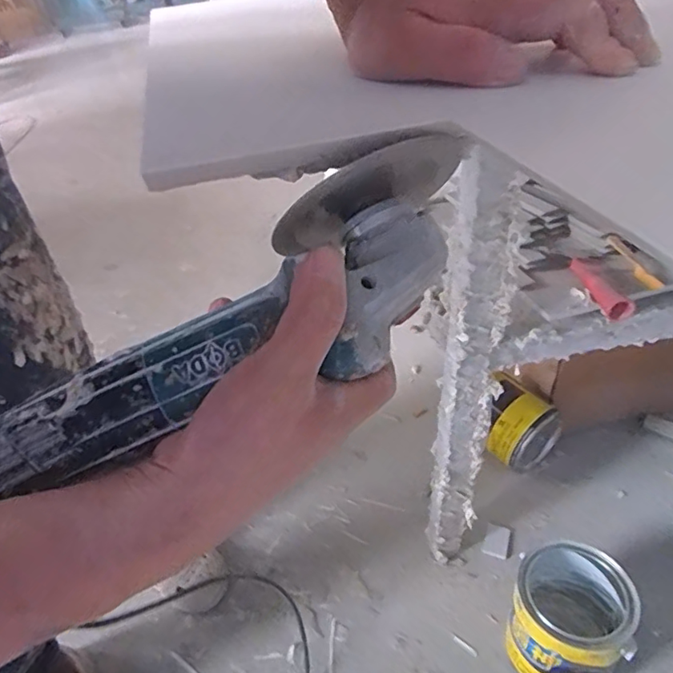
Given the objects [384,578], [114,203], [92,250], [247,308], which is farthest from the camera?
[114,203]

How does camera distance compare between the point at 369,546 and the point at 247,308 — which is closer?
the point at 247,308

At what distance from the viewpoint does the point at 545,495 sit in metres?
1.002

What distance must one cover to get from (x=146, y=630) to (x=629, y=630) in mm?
707

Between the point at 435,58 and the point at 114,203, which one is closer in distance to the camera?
the point at 435,58

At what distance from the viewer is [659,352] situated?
114.0 cm

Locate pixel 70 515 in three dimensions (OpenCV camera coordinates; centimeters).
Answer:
(-11.1, 7.5, 22.3)

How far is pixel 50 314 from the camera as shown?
56.1 centimetres

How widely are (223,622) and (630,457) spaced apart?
79.7cm

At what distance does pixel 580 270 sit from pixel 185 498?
588 millimetres

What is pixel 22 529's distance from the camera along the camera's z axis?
216 mm

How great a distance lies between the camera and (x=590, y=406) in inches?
44.58

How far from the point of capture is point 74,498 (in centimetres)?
22.9

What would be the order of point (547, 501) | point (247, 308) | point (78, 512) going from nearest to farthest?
point (78, 512)
point (247, 308)
point (547, 501)

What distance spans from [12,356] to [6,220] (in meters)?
0.133

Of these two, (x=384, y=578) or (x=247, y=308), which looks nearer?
(x=247, y=308)

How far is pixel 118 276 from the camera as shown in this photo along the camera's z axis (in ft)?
6.284

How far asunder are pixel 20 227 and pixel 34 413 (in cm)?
32.6

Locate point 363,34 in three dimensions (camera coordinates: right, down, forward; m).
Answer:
(0.015, -0.170, 0.309)

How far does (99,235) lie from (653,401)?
1913mm

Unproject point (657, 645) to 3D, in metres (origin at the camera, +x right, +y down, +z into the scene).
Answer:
(0.461, 0.444, 0.779)

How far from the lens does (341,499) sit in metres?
1.037

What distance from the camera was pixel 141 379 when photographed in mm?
255
